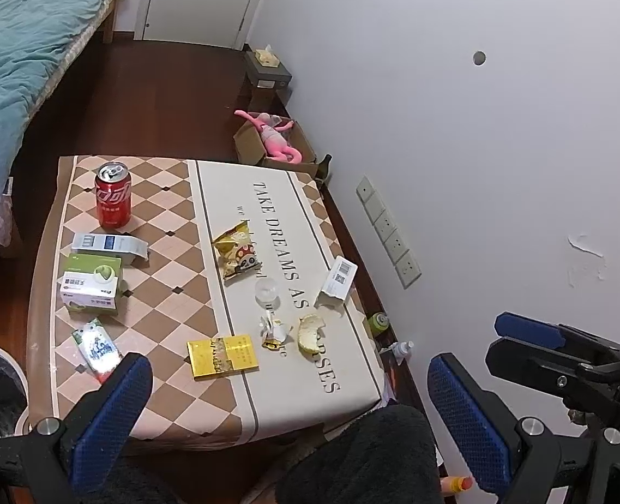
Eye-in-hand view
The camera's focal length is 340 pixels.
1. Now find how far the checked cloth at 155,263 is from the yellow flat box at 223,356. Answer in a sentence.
The yellow flat box at 223,356 and the checked cloth at 155,263 are 18.6 cm apart.
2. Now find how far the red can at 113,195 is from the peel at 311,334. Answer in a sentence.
The peel at 311,334 and the red can at 113,195 are 41.5 cm apart.
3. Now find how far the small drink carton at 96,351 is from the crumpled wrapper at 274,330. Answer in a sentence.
The crumpled wrapper at 274,330 and the small drink carton at 96,351 are 30.3 cm apart.
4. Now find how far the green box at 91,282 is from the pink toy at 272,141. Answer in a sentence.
The pink toy at 272,141 and the green box at 91,282 are 109.1 cm apart.
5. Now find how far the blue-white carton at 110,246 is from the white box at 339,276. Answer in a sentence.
The white box at 339,276 and the blue-white carton at 110,246 are 42.3 cm apart.
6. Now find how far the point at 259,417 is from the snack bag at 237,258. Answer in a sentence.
The snack bag at 237,258 and the point at 259,417 are 27.3 cm apart.
